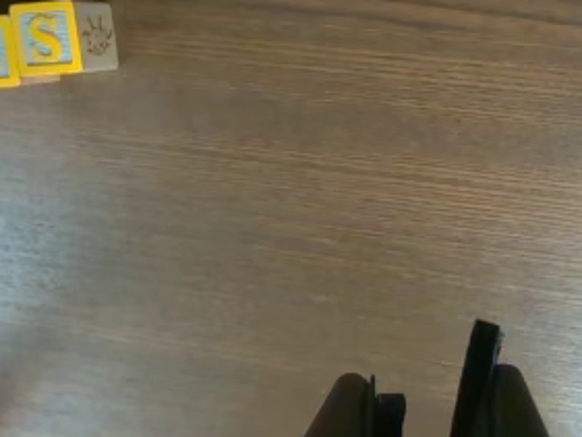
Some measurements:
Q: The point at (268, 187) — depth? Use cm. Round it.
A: 32 cm.
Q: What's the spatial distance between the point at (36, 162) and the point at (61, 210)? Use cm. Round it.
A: 3 cm.
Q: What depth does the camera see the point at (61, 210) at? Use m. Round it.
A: 0.35 m.
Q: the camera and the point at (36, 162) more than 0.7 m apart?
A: No.
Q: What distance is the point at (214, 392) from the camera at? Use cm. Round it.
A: 36 cm.
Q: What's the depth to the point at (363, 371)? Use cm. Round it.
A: 33 cm.
